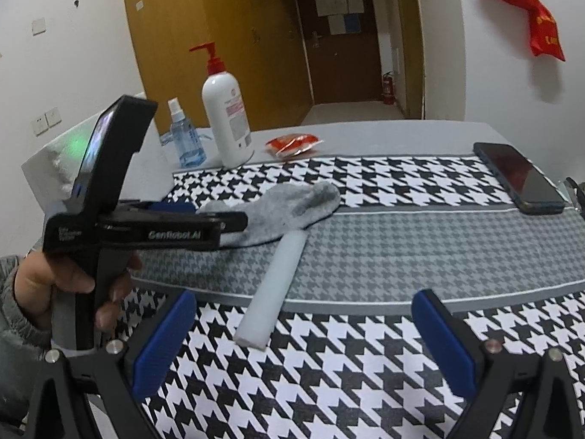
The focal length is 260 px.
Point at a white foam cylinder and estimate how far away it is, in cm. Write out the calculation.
Position in the image: (275, 288)
Edges: (260, 282), (286, 295)
Apparent span = sqrt((286 - 260)^2 + (295 - 282)^2) = 29 px
True span ≈ 2.2 cm
Distance from the camera = focal length * true span / apparent span = 260 * 2.2 / 29 = 19.7 cm
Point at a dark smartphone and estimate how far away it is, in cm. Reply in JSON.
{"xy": [518, 177], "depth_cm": 23.9}
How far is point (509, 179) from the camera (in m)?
0.238
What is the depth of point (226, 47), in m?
1.304
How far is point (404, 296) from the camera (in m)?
0.171
